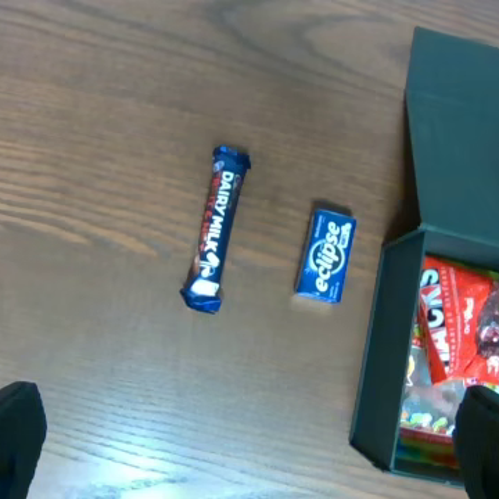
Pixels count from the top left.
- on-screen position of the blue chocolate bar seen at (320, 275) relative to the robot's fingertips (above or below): Above.
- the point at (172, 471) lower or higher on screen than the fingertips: Lower.
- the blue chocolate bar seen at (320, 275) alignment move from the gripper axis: 6.5 centimetres to the right and 12.0 centimetres down.
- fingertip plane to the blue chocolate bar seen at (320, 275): 27.1 centimetres.
